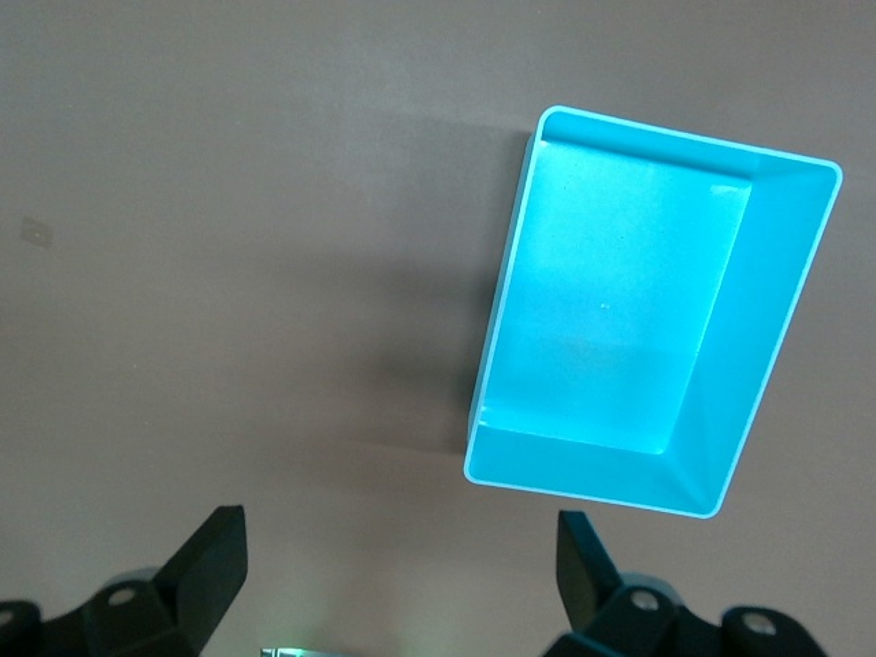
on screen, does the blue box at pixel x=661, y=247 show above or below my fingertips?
The blue box at pixel x=661, y=247 appears above the fingertips in the 2D image.
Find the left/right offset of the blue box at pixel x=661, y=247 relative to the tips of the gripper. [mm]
228 millimeters right, roughly.
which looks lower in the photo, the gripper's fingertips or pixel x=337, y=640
In the photo, pixel x=337, y=640 appears lower than the gripper's fingertips.
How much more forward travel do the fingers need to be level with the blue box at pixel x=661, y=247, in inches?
Roughly 14.2 inches.
